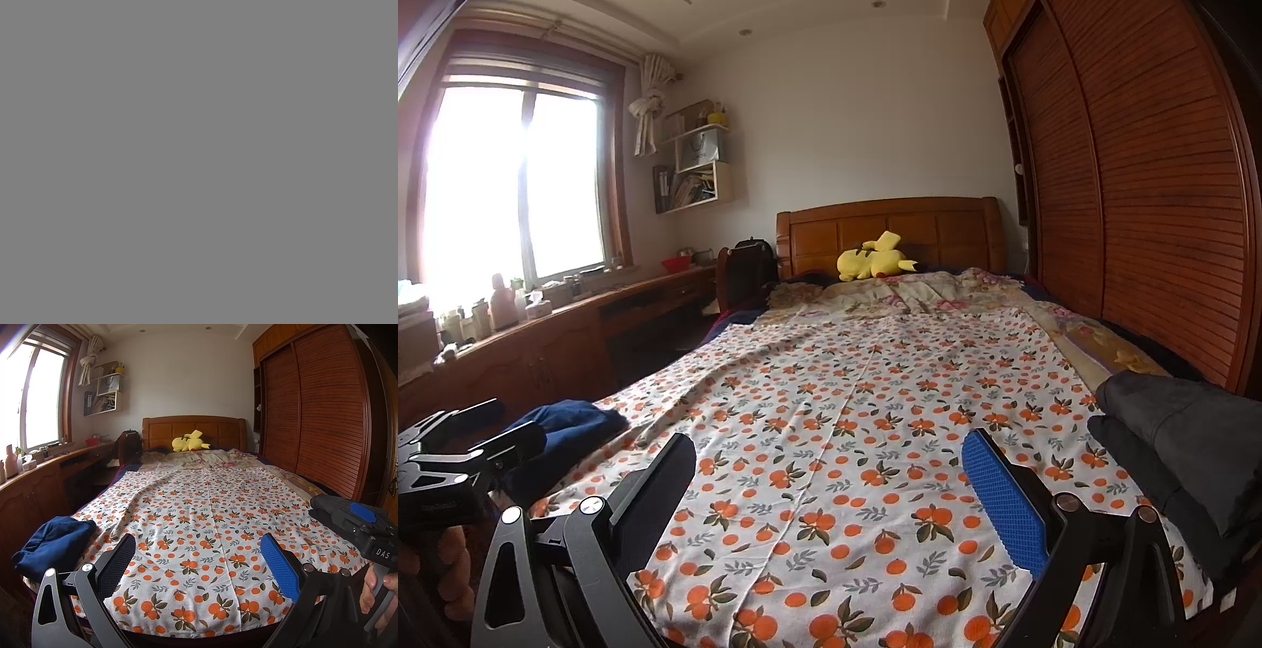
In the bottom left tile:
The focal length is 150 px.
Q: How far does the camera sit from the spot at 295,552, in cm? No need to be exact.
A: about 37cm
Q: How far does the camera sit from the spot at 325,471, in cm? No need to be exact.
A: about 82cm
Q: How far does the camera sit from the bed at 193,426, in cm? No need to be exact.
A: about 199cm
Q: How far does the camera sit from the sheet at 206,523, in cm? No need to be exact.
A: about 58cm
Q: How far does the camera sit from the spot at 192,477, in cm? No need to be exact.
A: about 111cm
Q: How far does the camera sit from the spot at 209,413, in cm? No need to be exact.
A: about 202cm
